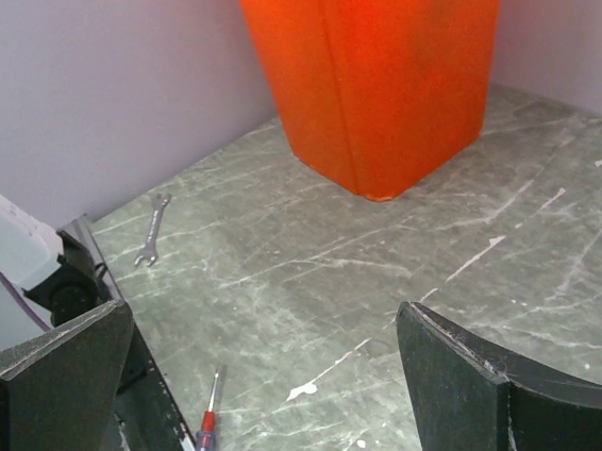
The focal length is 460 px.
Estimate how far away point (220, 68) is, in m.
0.810
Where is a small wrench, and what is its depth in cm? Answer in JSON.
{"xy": [146, 254], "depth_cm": 71.3}
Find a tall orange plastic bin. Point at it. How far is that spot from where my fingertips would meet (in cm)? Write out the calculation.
Where the fingertips would meet: pixel (263, 311), depth ≈ 14.9 cm
Tall orange plastic bin: pixel (374, 64), depth ≈ 51.2 cm
Forward = object depth − fingertip depth = 51.2 − 14.9 = 36.3 cm
Right of the fingertips ≈ 11.0 cm
Down from the fingertips ≈ -22.9 cm
Distance = √(forward² + right² + down²) = √(36.3² + 11.0² + (-22.9)²) = 44.3 cm
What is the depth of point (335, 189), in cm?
70.4
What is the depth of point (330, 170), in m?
0.702
